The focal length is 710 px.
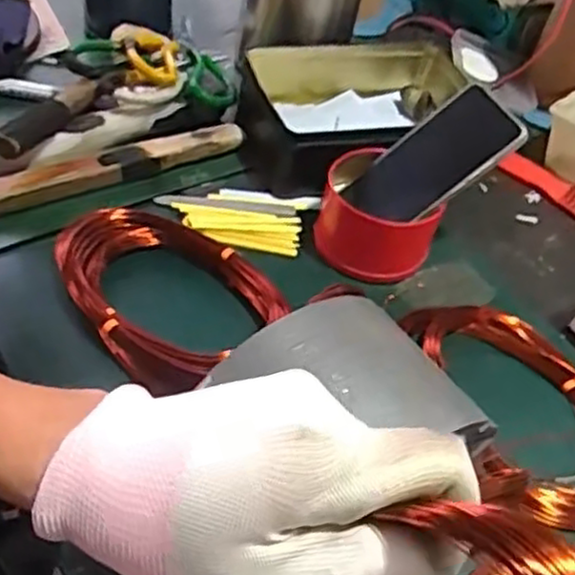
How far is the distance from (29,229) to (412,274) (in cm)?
34.6

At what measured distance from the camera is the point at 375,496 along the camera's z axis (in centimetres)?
19.9

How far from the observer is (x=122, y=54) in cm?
76.9

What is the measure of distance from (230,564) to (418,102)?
69.8cm

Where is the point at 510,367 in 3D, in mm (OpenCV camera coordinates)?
(189, 72, 616)

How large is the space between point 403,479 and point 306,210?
531 millimetres

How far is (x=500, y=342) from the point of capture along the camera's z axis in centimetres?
61.2

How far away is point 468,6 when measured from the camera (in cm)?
93.6

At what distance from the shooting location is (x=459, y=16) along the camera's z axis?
945mm

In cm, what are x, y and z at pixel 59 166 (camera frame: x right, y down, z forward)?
(-20.6, -10.3, 66.4)

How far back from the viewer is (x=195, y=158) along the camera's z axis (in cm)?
72.6

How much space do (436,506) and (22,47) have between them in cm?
75.0

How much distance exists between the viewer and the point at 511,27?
0.93 meters

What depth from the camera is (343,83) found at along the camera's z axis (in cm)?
83.7

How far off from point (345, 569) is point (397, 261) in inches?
18.57

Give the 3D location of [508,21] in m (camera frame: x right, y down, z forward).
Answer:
(0.253, -0.294, 0.925)

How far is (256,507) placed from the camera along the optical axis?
0.20 meters
